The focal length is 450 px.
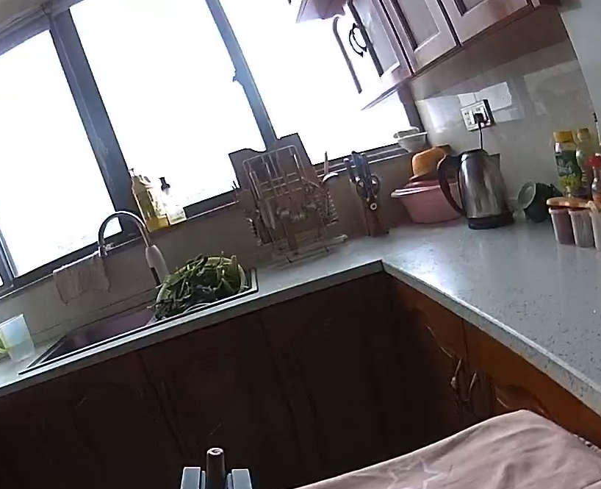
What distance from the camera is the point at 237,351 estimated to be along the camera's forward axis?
3.928 feet

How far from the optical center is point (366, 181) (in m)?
1.58

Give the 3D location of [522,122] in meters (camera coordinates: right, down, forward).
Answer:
(0.674, -0.403, 1.227)

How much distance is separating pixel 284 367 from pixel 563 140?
38.93 inches

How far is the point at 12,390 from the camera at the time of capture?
3.675 ft

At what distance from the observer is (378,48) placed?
4.584 feet

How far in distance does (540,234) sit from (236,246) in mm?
1085

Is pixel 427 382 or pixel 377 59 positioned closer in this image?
pixel 427 382

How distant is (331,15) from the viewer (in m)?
1.65

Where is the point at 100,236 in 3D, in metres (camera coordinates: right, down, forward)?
(-0.726, -0.053, 1.559)

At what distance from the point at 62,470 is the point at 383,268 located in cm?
116.4

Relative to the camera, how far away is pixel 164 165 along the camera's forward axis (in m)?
1.87

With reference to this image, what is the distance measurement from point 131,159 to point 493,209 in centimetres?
143.8

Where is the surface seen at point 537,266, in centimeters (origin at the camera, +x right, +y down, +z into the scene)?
(46.8, 1.4, 80.8)

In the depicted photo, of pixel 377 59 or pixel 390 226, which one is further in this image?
pixel 390 226

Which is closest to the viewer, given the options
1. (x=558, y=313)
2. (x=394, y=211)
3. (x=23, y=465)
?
(x=558, y=313)

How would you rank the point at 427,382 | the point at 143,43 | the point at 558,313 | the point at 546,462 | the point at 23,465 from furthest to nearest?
the point at 143,43 → the point at 23,465 → the point at 427,382 → the point at 558,313 → the point at 546,462

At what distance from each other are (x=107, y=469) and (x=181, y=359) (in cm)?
45.5

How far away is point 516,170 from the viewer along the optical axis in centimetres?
132.0

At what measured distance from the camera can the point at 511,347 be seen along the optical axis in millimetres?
581

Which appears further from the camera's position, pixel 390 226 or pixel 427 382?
pixel 390 226

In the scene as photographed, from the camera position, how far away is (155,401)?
118.1cm

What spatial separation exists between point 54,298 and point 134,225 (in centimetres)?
46.2
